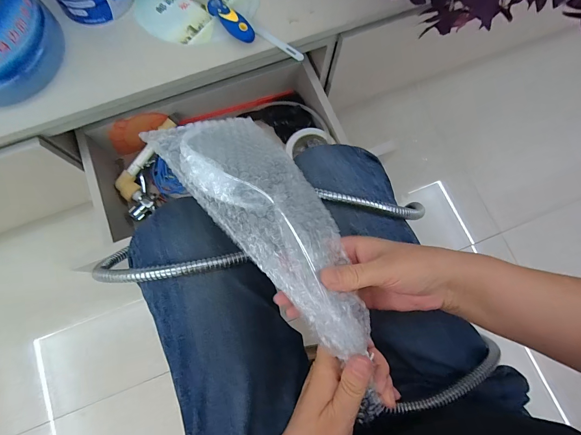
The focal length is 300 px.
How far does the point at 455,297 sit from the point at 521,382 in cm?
21.4

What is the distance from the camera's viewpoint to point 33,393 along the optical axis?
137.5cm

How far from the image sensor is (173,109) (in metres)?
0.652

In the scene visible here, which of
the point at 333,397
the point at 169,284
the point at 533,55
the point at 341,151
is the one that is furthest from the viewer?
the point at 533,55

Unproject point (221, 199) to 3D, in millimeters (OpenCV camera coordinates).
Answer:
(-56, -15, 243)

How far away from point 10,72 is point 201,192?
0.410 meters

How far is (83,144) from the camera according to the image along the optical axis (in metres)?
0.601

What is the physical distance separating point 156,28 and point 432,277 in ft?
1.864

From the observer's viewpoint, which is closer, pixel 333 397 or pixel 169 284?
pixel 333 397

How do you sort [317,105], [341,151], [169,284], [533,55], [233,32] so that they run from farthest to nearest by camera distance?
[533,55] → [317,105] → [233,32] → [341,151] → [169,284]

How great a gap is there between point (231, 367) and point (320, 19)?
22.50 inches

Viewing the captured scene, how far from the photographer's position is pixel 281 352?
0.352 metres

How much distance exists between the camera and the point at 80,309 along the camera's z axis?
1148 mm

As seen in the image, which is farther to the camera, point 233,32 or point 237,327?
point 233,32

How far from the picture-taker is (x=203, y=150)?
0.253 m

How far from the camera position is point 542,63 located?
2.711 ft

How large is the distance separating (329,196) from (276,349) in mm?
183

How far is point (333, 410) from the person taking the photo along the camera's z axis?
0.773 feet

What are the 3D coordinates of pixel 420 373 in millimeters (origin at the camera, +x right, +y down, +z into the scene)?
(136, 165, 329)

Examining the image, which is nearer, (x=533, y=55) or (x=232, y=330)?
(x=232, y=330)

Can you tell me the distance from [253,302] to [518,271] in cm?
24.7

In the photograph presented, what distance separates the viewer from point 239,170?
0.809 ft

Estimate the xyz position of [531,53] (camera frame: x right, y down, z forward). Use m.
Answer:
(0.630, -0.430, 0.814)
